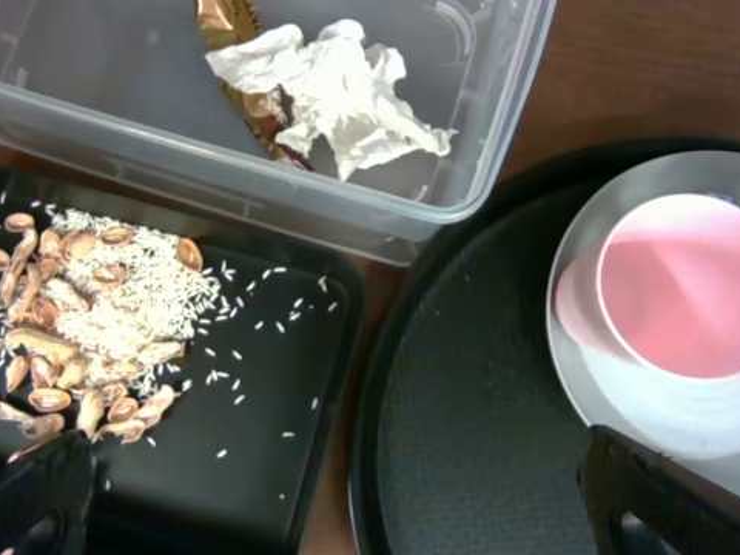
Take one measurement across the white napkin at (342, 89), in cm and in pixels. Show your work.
True size ≈ 8.1 cm
Edge pixels: (283, 144), (388, 48)
Size in the image = √((388 − 283)² + (144 − 48)²) = 142 px
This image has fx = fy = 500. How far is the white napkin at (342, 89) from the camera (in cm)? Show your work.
Depth = focal length × true size / size in the image = 500 × 8.1 / 142 = 28.5 cm
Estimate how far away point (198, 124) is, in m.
0.31
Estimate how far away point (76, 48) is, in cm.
32.5
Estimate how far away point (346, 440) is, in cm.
28.0
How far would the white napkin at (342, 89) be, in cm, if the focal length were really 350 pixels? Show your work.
Depth = focal length × true size / size in the image = 350 × 8.1 / 142 = 20.0 cm
